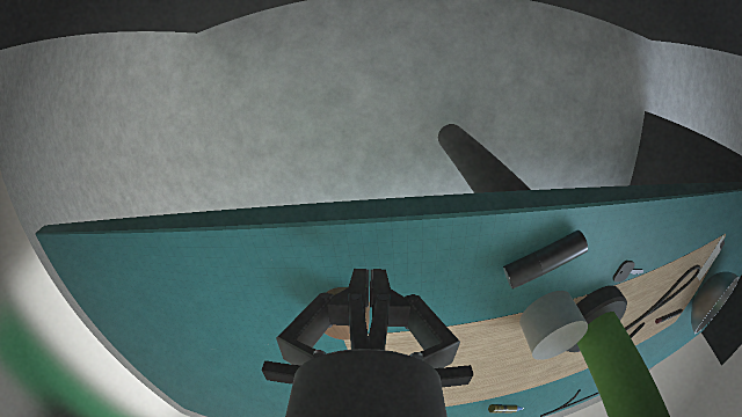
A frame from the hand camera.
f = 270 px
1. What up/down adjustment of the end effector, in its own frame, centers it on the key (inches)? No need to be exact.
Down: 1 inch.
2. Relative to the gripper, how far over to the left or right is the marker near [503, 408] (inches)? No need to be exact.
Right: 8 inches.
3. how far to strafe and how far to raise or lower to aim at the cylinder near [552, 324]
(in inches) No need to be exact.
Right: 6 inches, down: 2 inches.
